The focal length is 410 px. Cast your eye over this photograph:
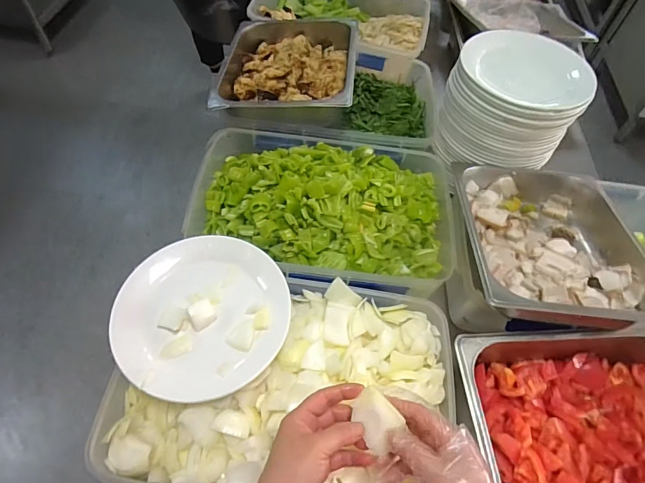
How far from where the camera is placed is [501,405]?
61.5 centimetres

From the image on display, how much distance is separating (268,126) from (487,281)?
508 mm

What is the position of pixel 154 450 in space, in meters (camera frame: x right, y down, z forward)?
(-0.212, 0.263, 0.519)

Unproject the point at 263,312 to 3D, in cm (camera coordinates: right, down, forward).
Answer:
(-8.0, 9.7, 56.4)

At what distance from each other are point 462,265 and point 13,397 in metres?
2.248

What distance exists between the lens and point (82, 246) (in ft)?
7.088

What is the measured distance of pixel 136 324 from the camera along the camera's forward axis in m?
0.561

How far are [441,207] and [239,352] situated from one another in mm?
438

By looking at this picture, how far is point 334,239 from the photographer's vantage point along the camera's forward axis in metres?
0.683

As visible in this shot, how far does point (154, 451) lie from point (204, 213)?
1.269 feet

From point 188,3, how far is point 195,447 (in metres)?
2.176

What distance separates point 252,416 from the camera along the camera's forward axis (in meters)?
0.511

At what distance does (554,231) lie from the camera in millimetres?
753

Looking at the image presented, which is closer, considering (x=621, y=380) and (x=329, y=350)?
(x=329, y=350)

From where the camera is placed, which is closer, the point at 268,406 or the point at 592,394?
the point at 268,406

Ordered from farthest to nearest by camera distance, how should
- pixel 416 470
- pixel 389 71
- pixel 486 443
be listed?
pixel 389 71 > pixel 486 443 > pixel 416 470

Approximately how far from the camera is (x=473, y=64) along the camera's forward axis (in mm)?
759

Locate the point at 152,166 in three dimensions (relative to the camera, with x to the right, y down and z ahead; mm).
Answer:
(-956, -426, 2327)

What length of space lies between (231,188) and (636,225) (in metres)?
0.812

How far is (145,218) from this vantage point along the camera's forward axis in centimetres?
213.6

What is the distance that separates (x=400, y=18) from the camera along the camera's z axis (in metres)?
1.096

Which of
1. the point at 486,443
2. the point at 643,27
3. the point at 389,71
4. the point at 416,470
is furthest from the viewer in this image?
the point at 643,27

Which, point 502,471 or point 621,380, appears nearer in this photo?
point 502,471
